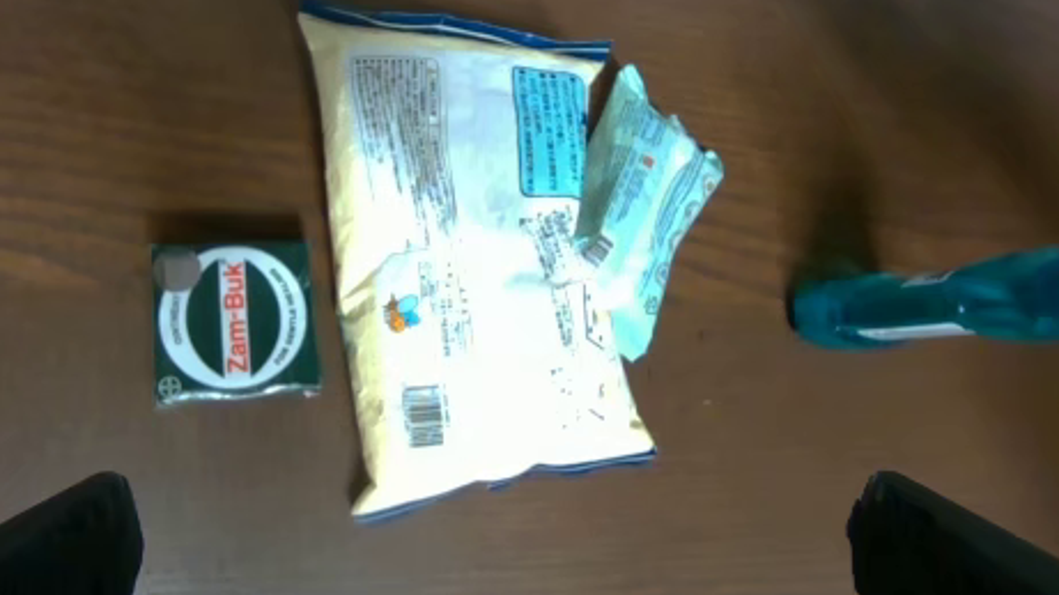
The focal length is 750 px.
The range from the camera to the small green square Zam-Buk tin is 29 centimeters.
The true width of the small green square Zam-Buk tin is 6 centimeters.
